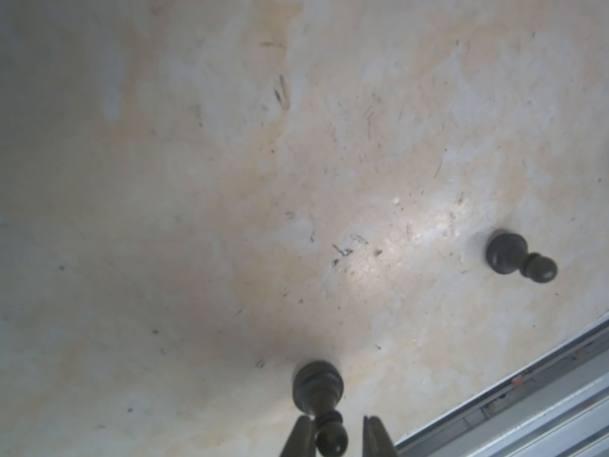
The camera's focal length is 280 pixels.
From the wrist camera view, is the black pawn at (510, 258) on the gripper's left side?
(A) Yes
(B) No
=> (B)
How far should the fingers shift up or down, in the wrist frame, to be in line with the black pawn at (510, 258)?
(A) down: 1.6 inches
(B) up: 1.6 inches
=> (B)
Along the approach axis, how far is the black pawn at (510, 258) ahead of the jaws?
(A) 0.8 inches
(B) 2.0 inches
(C) 0.6 inches
(D) 1.3 inches
=> (D)
